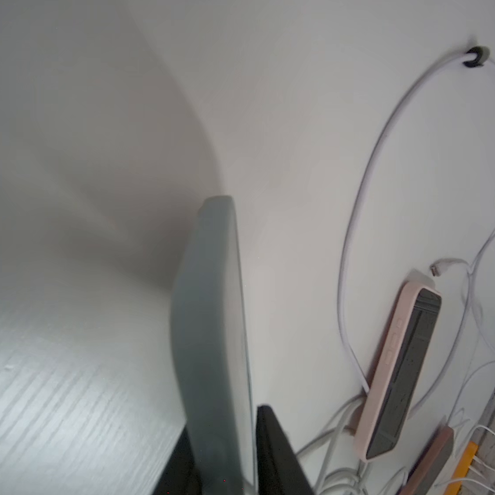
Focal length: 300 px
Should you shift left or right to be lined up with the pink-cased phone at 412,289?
right

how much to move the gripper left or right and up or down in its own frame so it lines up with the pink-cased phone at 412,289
6.0 inches right / 2.2 inches down

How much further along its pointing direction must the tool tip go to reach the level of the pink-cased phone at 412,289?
5.9 inches

